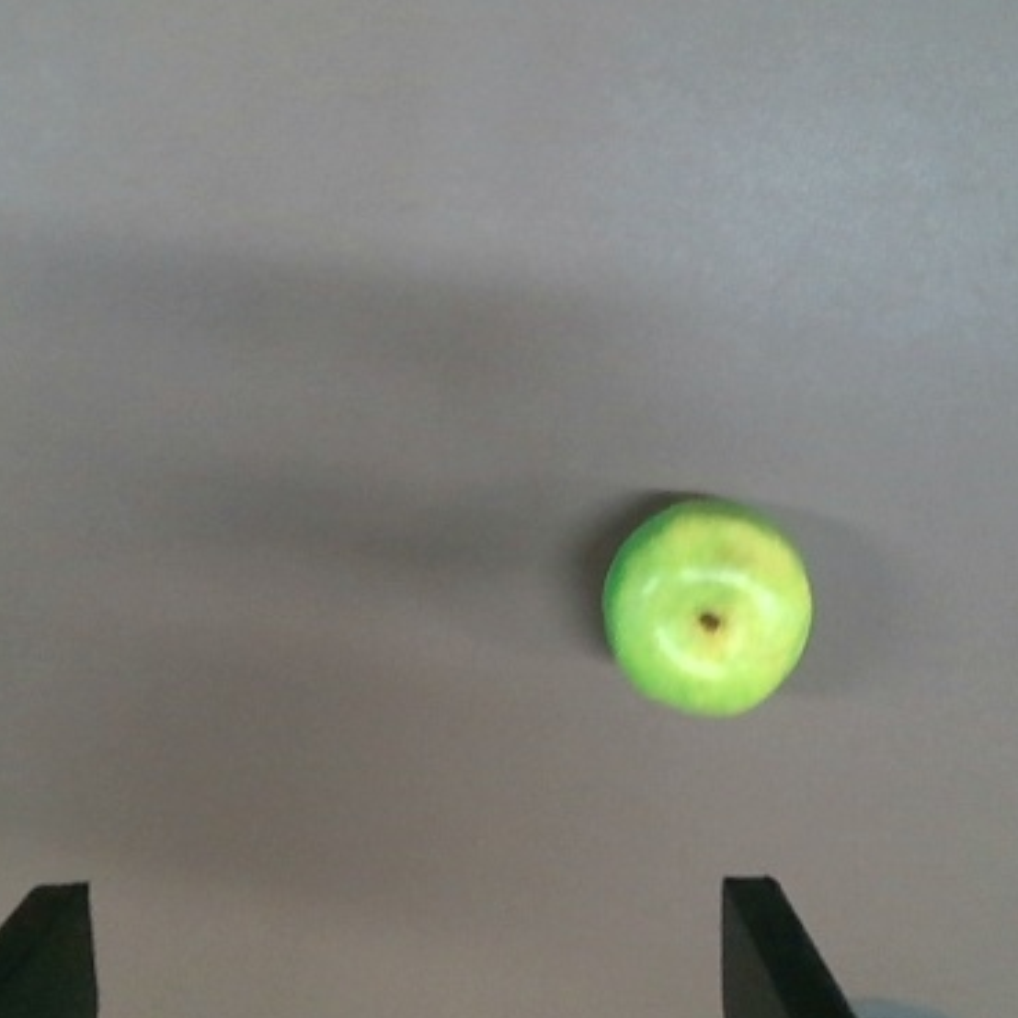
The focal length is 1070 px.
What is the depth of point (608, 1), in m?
0.40
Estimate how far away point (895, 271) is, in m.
0.41
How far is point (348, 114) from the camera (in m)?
0.42
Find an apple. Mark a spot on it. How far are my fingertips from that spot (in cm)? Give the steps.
Where the fingertips would meet: at (408, 897), depth ≈ 16.4 cm
Apple: at (707, 602), depth ≈ 38.7 cm
Forward = object depth − fingertip depth = 38.7 − 16.4 = 22.3 cm
Right of the fingertips ≈ 9.4 cm
Down from the fingertips ≈ -2.6 cm
Distance = √(forward² + right² + down²) = √(22.3² + 9.4² + (-2.6)²) = 24.3 cm
